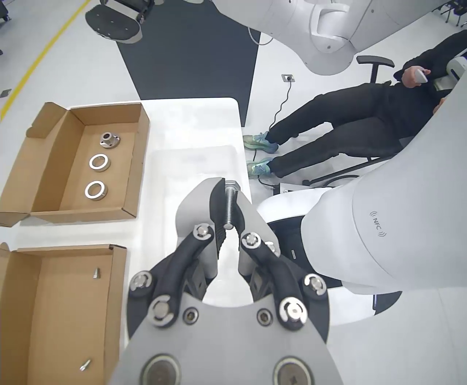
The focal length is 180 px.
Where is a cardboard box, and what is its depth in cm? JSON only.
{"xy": [54, 310], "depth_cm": 33.5}
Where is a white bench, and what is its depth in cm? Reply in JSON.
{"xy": [190, 120], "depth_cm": 54.9}
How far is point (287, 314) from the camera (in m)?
0.058
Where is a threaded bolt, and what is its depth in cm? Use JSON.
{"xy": [230, 209], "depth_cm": 12.4}
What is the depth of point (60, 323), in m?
0.326
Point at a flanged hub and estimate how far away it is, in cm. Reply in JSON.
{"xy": [108, 140], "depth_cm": 48.2}
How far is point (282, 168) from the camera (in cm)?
110.8
